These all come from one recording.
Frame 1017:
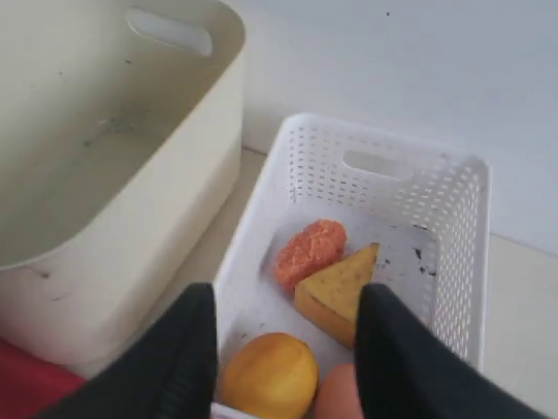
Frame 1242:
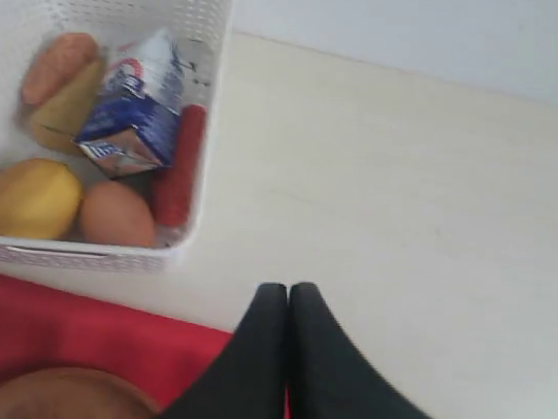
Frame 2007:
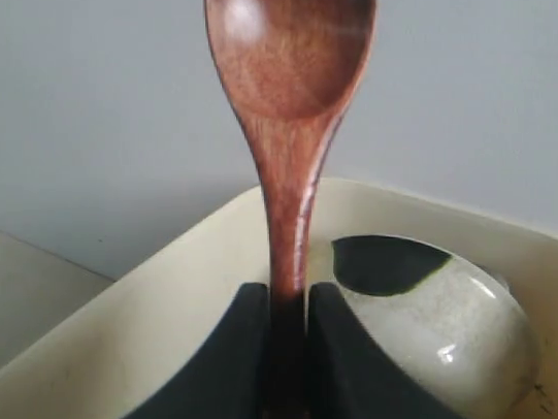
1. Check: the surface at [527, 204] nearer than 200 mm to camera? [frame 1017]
no
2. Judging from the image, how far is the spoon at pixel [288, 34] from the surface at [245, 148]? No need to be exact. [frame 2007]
180 mm
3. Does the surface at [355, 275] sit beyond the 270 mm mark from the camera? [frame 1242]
yes
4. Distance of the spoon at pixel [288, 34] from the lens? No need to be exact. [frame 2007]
106 mm
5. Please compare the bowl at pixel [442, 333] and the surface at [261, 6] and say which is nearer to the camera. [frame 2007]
the surface at [261, 6]
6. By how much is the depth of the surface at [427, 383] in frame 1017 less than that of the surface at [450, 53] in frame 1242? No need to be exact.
320 mm
